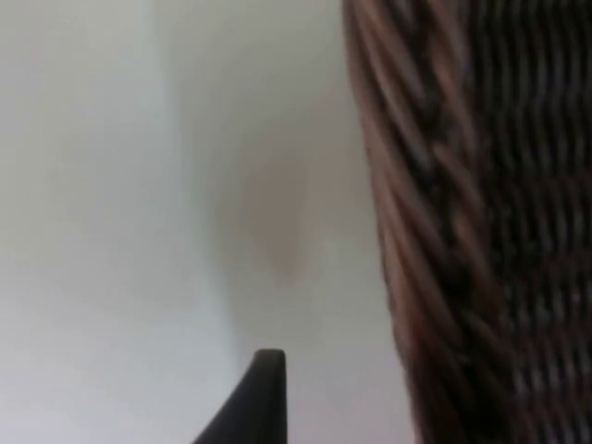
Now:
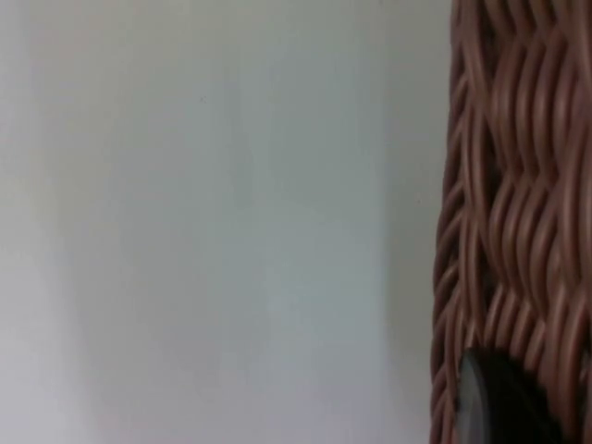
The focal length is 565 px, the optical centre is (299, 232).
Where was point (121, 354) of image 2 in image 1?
out of view
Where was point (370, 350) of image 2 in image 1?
out of view
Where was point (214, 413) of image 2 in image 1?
out of view
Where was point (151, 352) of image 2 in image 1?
out of view
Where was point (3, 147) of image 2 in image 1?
out of view
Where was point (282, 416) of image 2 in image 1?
out of view
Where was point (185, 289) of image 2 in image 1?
out of view
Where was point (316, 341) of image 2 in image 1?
out of view
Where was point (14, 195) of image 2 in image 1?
out of view
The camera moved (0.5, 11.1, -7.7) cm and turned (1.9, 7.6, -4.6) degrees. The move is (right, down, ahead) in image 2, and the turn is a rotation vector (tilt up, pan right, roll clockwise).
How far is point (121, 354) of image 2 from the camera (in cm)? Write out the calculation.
Match in image 1: out of view, so can't triangulate
Depth ≈ 23.9 cm
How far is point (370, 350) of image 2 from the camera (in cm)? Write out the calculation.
Match in image 1: out of view, so can't triangulate
Depth ≈ 28.8 cm
